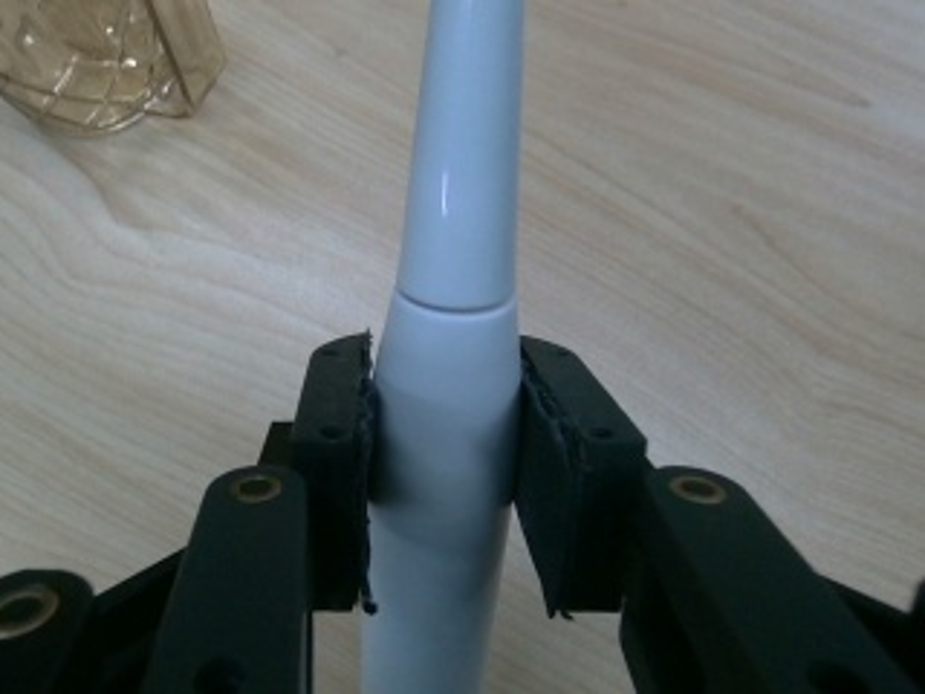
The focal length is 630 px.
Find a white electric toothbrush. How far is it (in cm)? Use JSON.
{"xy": [449, 342], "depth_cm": 8.2}
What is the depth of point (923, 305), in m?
0.204
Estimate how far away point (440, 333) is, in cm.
8.2
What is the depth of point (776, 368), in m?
0.203
